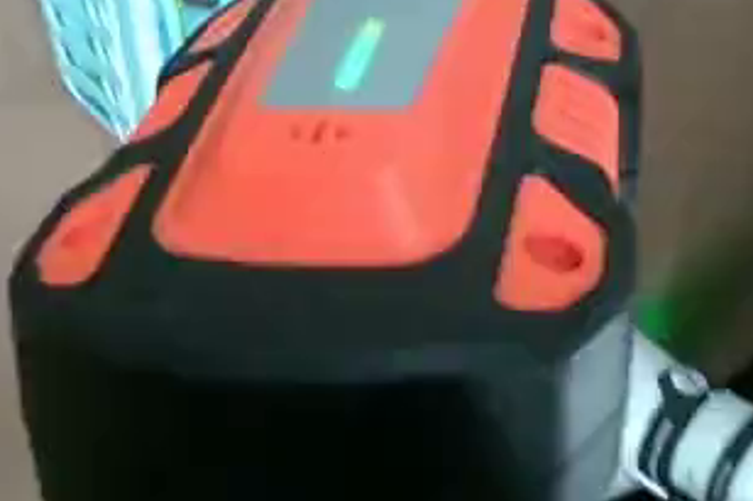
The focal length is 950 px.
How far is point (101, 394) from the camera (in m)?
0.081
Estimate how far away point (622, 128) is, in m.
0.112
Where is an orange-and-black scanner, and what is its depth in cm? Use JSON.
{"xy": [321, 323], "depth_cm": 8.0}
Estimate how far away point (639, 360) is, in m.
0.972
